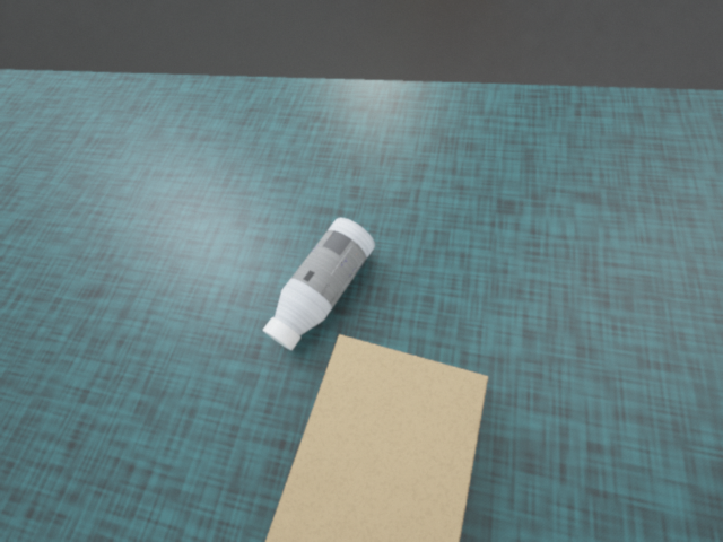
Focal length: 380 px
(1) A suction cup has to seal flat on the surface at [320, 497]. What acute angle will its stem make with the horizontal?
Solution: 90 degrees.
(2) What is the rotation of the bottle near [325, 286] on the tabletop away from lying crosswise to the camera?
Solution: 57 degrees.
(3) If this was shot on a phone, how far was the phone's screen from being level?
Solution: 28 degrees.
